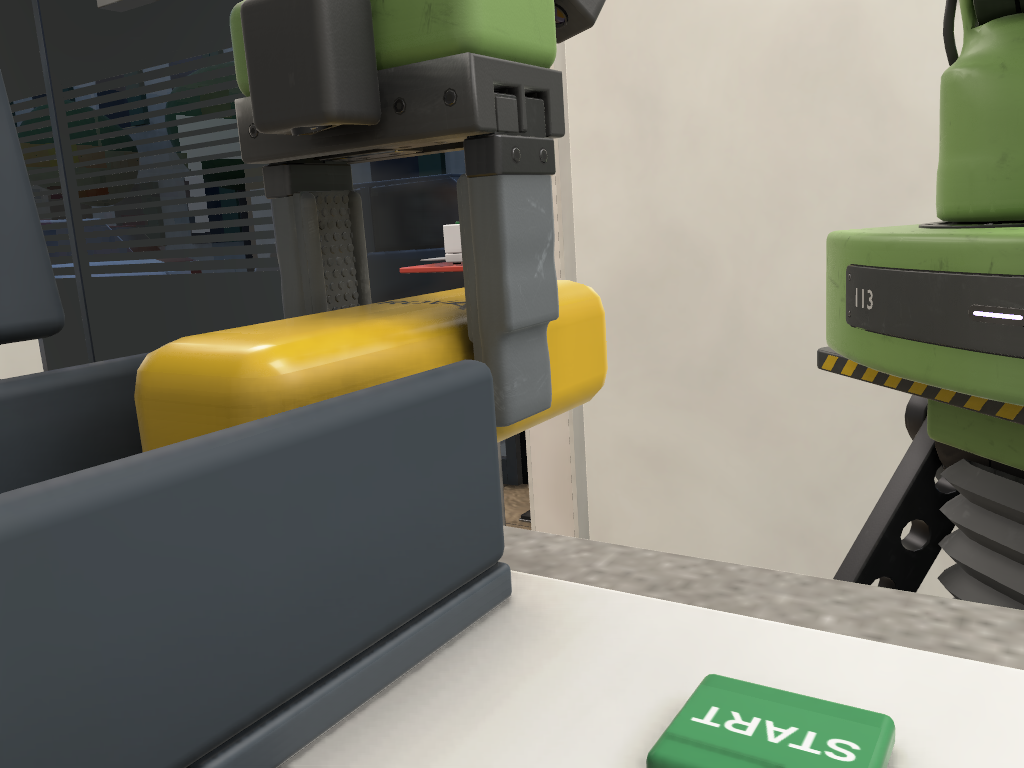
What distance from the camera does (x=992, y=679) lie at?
17.6cm

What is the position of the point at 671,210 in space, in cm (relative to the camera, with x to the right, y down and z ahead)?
(29.4, -32.0, 158.2)

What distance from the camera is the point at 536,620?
0.215m

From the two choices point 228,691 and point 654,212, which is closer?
point 228,691

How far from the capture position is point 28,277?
0.246 metres

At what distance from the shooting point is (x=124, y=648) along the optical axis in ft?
0.437

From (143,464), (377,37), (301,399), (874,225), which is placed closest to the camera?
(143,464)

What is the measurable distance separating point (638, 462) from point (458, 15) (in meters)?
1.539

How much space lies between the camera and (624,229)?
1639mm

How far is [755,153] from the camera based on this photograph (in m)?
1.481

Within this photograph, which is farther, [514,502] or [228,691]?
[514,502]

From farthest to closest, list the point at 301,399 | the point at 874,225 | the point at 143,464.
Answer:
the point at 874,225 → the point at 301,399 → the point at 143,464

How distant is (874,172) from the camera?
1386 millimetres

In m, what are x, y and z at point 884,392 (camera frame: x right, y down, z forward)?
(0.626, 0.014, 1.442)

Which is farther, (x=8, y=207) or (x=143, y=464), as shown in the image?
(x=8, y=207)

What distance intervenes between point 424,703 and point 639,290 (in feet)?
4.951

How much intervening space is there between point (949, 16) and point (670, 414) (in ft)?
3.885

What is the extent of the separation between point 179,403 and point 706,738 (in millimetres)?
144

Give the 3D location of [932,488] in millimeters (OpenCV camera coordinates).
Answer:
(299, 74, 610)

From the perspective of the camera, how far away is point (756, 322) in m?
1.537

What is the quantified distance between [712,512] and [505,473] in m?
1.873

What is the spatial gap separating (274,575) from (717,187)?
1480 mm

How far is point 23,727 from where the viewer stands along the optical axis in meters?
0.121
